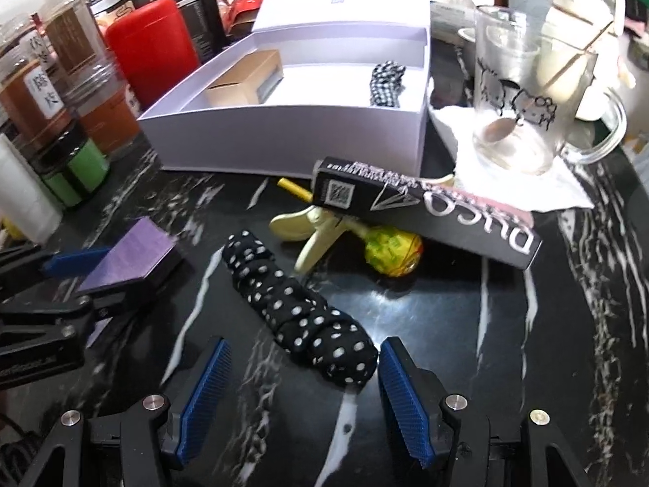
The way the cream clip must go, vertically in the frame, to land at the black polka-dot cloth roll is down.
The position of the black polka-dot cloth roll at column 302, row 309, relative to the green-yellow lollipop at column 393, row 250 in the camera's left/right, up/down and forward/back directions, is 41mm left, 27mm down and 2mm forward.
